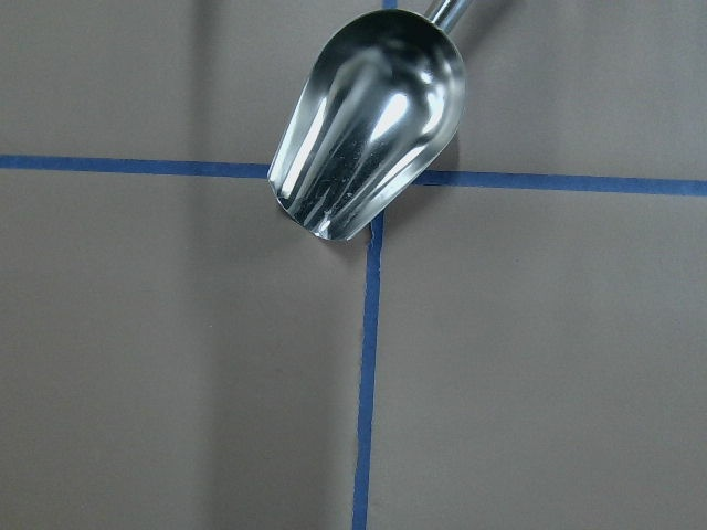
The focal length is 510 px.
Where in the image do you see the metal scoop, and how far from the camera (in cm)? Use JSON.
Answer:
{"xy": [370, 123], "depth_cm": 32.5}

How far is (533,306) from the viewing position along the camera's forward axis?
1.112ft

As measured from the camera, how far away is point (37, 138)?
372 mm

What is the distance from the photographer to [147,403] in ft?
1.194

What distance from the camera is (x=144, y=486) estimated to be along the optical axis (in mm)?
364

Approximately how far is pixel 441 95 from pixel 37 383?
348 mm

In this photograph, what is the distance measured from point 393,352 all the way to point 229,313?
0.118 m

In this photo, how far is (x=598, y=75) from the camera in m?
0.334

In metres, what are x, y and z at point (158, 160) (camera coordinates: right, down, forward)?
(-0.139, -0.073, 0.363)

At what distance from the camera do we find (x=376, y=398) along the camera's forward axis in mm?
349

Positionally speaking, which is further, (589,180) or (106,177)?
(106,177)

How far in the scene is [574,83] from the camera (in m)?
0.336

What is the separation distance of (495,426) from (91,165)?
337 mm

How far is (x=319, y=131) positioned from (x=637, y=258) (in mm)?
222

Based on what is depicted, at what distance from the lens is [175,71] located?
36.2 centimetres

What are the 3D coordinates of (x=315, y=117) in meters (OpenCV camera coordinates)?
(-0.025, -0.093, 0.324)

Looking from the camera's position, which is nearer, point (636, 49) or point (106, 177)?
point (636, 49)
